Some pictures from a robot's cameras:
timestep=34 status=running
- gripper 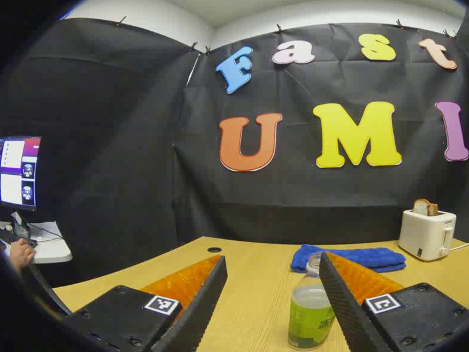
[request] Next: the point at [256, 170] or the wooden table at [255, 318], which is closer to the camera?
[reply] The wooden table at [255, 318].
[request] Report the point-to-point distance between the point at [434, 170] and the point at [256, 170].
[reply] 73.5 centimeters.
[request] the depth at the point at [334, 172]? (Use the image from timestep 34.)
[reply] 60.7 centimeters.
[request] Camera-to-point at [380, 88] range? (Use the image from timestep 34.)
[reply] 54.1 centimeters.
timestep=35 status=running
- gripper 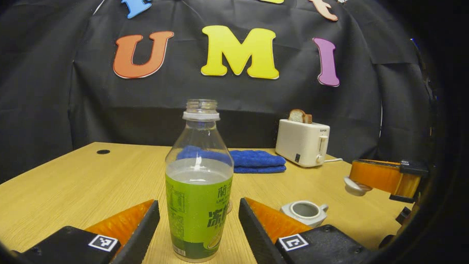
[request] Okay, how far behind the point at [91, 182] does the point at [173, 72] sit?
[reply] 33.7 centimeters.
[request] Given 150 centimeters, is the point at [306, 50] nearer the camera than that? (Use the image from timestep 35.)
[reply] Yes.
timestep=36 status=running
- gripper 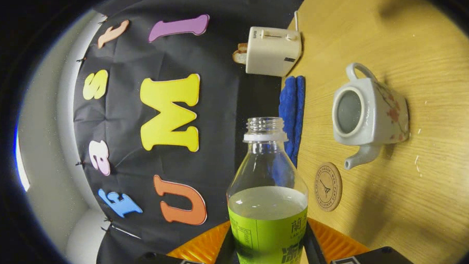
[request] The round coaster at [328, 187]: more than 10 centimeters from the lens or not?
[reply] Yes.
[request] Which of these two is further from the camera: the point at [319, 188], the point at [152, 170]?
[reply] The point at [152, 170].
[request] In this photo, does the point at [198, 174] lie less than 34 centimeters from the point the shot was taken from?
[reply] No.
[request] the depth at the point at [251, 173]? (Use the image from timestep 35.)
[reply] 44.3 centimeters.
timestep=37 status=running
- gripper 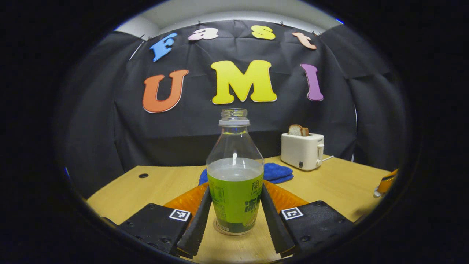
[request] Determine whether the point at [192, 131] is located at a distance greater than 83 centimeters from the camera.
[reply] No.
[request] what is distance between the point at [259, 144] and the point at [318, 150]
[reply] 28.8 centimeters.
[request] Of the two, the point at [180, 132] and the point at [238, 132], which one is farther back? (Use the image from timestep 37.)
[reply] The point at [180, 132].
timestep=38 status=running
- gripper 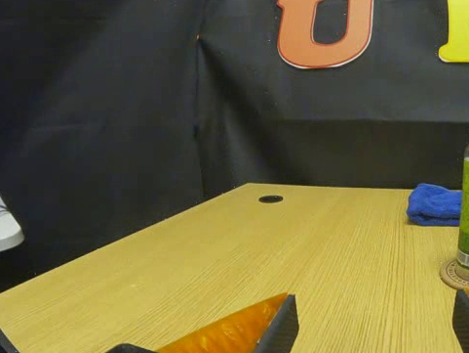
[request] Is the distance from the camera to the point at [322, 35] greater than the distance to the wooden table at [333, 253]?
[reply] Yes.
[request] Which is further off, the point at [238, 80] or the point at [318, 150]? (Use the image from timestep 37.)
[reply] The point at [238, 80].
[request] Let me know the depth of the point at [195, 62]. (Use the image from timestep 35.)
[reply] 59.9 centimeters.
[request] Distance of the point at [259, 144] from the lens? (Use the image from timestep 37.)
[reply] 57.0 centimeters.
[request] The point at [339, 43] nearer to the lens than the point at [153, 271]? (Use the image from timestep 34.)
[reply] No.
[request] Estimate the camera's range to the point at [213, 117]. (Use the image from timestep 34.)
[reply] 87.0 centimeters.
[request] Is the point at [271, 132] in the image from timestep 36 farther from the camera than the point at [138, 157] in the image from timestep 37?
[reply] No.
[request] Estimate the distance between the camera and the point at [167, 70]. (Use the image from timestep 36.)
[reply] 63.4 centimeters.
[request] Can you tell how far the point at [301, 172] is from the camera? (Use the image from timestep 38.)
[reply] 75.5 centimeters.
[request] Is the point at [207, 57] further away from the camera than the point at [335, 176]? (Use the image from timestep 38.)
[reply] Yes.
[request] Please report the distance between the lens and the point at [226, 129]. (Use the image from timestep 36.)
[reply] 61.0 centimeters.
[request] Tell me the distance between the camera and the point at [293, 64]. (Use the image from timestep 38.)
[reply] 72.7 centimeters.
